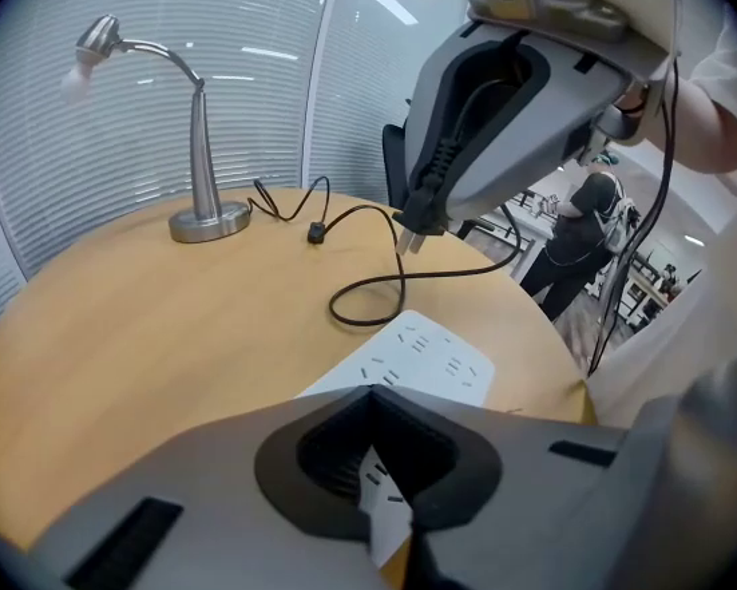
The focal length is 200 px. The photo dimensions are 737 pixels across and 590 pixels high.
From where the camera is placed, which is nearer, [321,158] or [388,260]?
[388,260]

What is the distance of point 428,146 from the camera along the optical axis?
76mm

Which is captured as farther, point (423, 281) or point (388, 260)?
point (388, 260)

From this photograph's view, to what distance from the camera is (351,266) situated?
0.271 metres

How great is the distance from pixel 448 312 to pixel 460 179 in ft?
0.598

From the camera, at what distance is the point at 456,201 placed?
0.237 feet

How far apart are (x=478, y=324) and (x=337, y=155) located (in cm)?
92.6

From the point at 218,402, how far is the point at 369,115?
114.6cm

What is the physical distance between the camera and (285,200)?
50.4 centimetres

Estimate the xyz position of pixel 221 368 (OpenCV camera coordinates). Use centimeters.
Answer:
(-11.3, 5.7, 13.0)

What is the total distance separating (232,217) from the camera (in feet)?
0.946

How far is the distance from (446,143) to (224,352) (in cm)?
20.1

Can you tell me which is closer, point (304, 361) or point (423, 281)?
point (304, 361)

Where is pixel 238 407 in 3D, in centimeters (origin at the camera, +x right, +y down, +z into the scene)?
(-8.7, 7.7, 11.3)

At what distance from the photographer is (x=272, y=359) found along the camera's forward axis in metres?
0.147

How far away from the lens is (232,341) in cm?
15.0

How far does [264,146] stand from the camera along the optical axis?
0.559 metres

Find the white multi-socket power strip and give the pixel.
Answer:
(426, 359)
